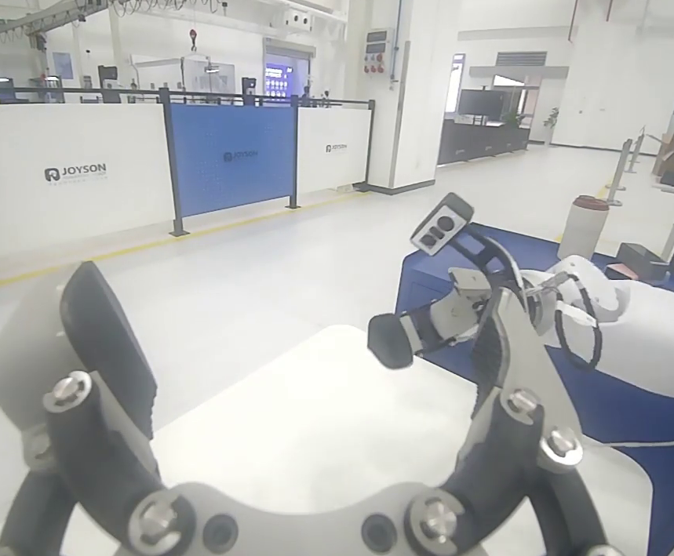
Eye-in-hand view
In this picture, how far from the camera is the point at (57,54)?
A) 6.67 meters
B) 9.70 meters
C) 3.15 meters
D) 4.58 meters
D)
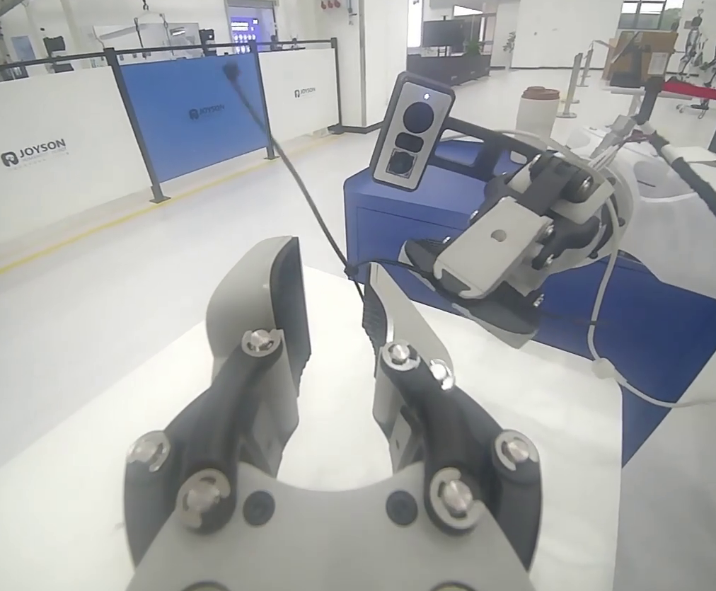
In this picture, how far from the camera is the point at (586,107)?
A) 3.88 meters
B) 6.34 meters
A)
